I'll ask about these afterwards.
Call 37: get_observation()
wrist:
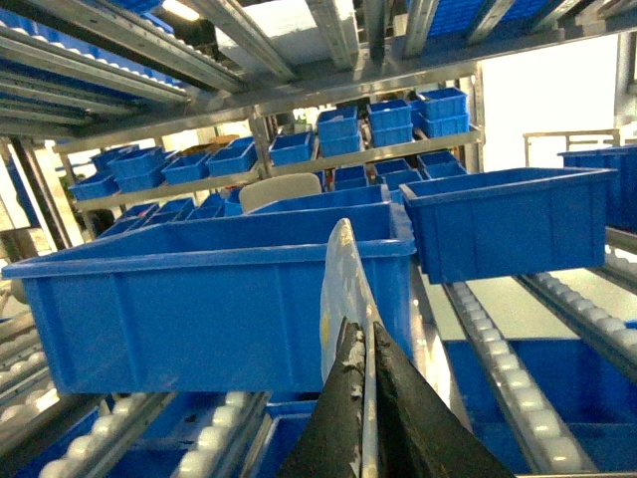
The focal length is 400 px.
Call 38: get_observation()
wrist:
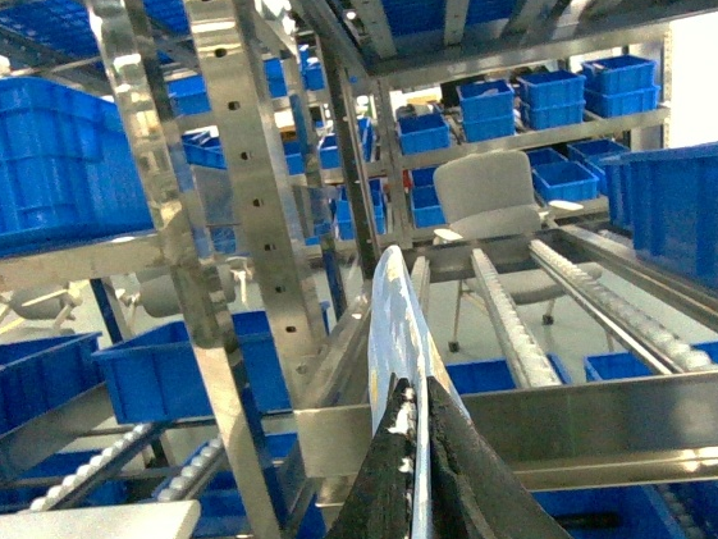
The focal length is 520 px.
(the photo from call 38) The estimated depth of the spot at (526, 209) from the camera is 197 centimeters.
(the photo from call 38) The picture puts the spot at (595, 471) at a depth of 46 centimeters.
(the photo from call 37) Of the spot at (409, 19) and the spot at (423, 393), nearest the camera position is the spot at (423, 393).
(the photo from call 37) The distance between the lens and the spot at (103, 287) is 45 centimeters.
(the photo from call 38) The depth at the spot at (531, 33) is 113 centimeters.
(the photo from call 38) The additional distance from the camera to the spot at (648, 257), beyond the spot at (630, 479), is 36 centimeters.
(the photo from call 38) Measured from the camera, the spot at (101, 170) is 64 centimeters away.
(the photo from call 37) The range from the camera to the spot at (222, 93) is 109 centimeters.
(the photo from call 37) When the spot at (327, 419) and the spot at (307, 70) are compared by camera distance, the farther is the spot at (307, 70).
